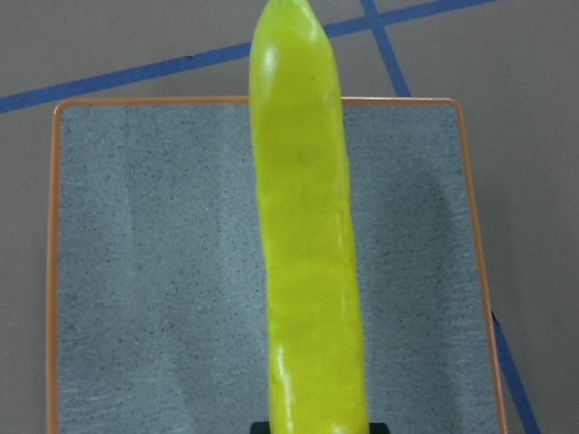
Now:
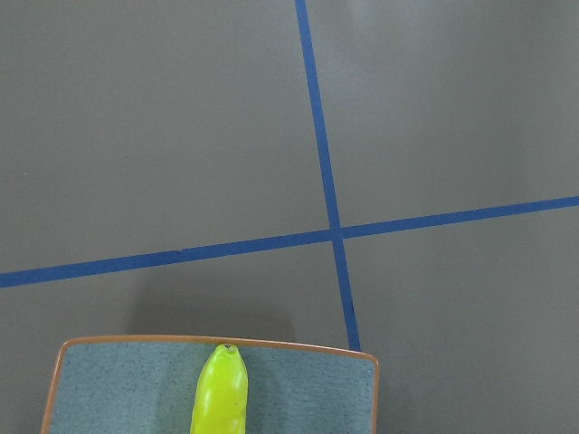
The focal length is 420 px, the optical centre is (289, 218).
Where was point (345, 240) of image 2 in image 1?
[386, 27]
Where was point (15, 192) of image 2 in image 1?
out of view
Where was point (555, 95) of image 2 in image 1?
out of view
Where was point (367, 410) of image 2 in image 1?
[457, 170]
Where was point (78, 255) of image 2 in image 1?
[75, 72]
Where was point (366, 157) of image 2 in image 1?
out of view
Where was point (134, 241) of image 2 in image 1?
[137, 51]
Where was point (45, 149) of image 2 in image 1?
out of view
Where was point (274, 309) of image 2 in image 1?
hidden
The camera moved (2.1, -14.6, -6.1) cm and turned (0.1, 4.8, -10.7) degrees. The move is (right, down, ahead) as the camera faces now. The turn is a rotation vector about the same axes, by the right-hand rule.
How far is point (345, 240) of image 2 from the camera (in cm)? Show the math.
In image 1: (386, 27)
Lens distortion: small
Corrected for the turn = (386, 27) rotated by (-0.1, -4.8, 10.7) degrees = (383, 49)
Disparity in y = 49 − 240 = -191 px
Pixels from centre = 49 − 218 = -169 px
Depth = (focal length × move down − pixels from centre × move ahead) / disparity = (420 × (-14.6) − (-169) × (-6.1)) / (-191) = (-6132 − 1030.9) / (-191) = -7162.9 / (-191) = 37.5 cm
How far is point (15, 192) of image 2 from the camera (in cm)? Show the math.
In image 1: out of view, so can't triangulate
Depth ≈ 30.9 cm
